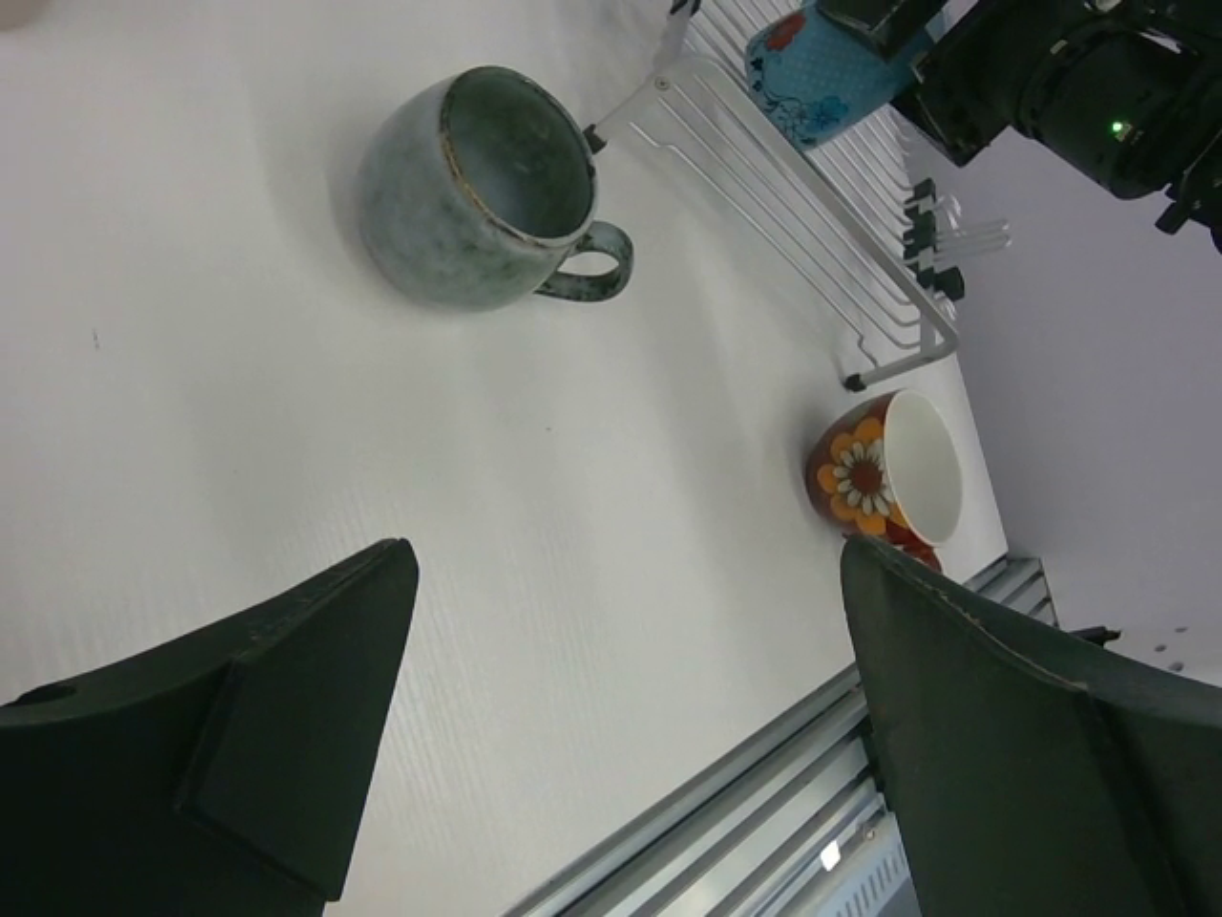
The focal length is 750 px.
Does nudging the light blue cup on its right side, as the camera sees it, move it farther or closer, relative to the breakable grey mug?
closer
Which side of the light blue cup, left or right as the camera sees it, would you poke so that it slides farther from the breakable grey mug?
left
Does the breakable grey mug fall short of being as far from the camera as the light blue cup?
yes
